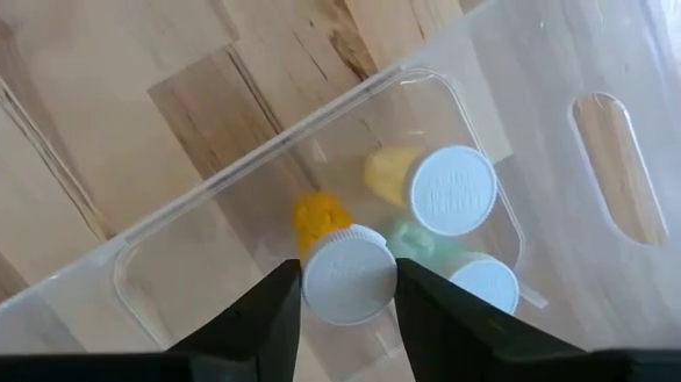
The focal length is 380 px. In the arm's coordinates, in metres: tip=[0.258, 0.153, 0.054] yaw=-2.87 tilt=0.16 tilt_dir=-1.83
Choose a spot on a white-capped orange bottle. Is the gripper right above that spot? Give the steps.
White-capped orange bottle: pixel (337, 261)
Going straight down, the gripper lands at: (352, 272)
Error right in the picture ≈ -0.005 m
Error up in the picture ≈ 0.007 m
Picture right, in the arm's axes = (cos(yaw), sin(yaw)) = (cos(-2.87), sin(-2.87)) = (-0.963, -0.268)
Picture up, in the arm's axes = (-sin(yaw), cos(yaw)) = (0.268, -0.963)
Move = error right × picture right + error up × picture up = -0.005 × (-0.963, -0.268) + 0.007 × (0.268, -0.963) = (0.007, -0.005) m
New position = tip + move = (0.258, 0.153) + (0.007, -0.005) = (0.265, 0.148) m
Distance to move = √(0.007² + (-0.005)²) = 0.009 m
Lined up (within 0.02 m)? 0.009 < 0.02, so yes
